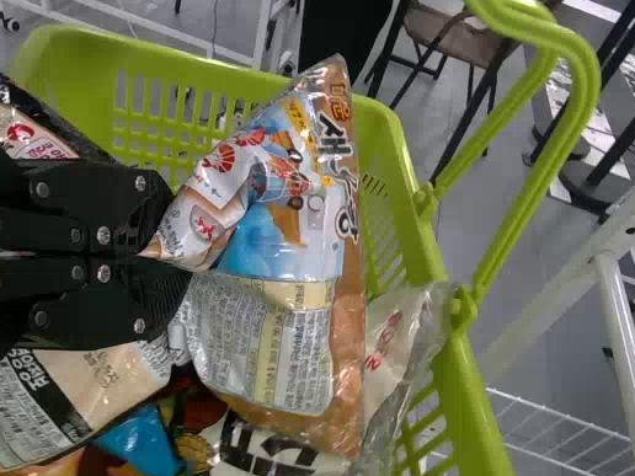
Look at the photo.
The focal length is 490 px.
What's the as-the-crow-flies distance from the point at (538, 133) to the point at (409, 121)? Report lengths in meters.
~0.67 m

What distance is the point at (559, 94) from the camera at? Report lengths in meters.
~2.56 m

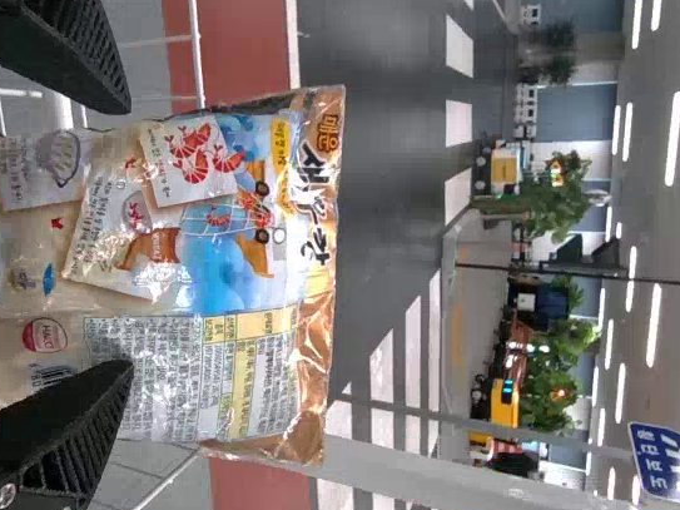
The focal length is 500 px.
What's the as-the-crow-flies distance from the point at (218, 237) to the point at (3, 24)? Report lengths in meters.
~0.09 m

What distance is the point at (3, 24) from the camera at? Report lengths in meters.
~0.10 m

